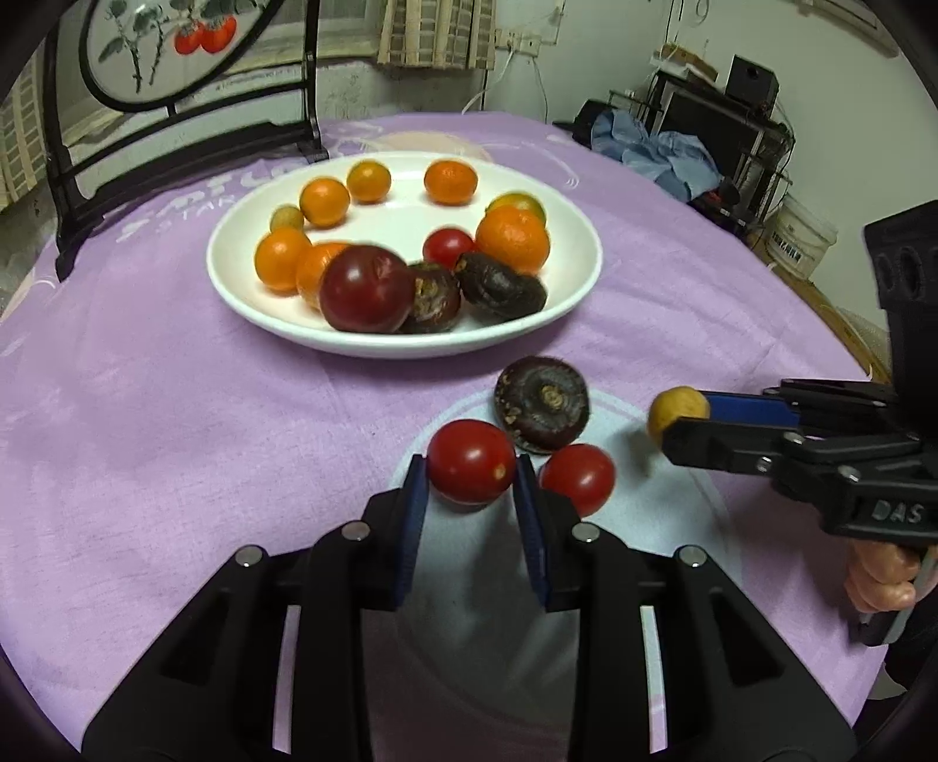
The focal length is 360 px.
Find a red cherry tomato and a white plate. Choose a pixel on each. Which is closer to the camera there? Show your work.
Red cherry tomato: at (471, 462), depth ≈ 10.8 cm
White plate: at (578, 293), depth ≈ 16.7 cm
Compare the depths: 10.8 < 16.7
Closer: red cherry tomato
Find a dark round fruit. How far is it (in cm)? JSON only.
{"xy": [543, 405], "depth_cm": 14.5}
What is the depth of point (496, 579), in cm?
11.5
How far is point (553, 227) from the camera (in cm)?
25.5
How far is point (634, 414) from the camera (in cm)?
17.1
